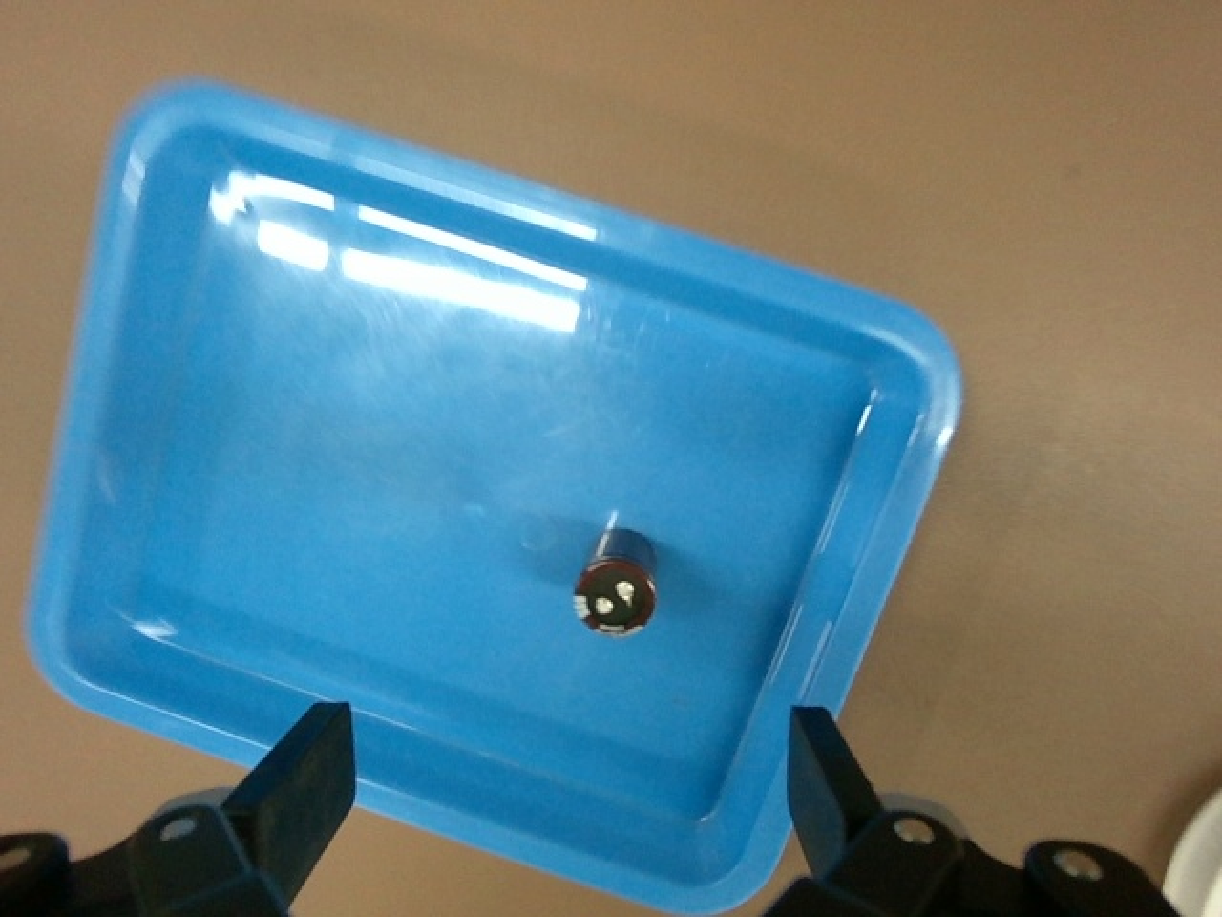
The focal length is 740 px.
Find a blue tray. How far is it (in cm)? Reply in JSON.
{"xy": [153, 383], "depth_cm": 30.9}
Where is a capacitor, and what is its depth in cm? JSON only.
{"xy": [615, 583], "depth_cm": 26.6}
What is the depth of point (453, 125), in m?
0.289
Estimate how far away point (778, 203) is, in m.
0.287
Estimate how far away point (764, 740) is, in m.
0.310
